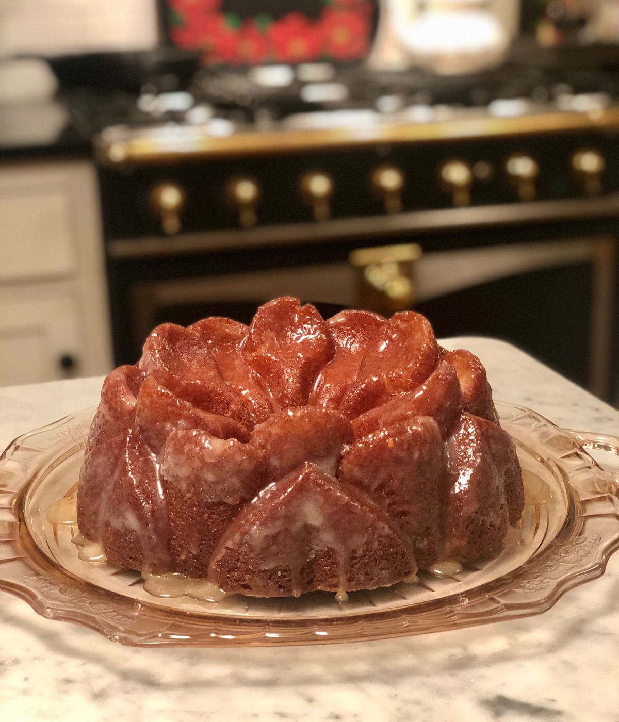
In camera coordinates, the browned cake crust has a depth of 88.1 centimeters.
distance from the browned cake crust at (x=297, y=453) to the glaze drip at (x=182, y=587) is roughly 10.3 centimeters
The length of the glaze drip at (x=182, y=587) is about 5.0 centimeters.
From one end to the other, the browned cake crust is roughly 25.1 centimeters.
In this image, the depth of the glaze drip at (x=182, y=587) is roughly 89.4 centimeters.
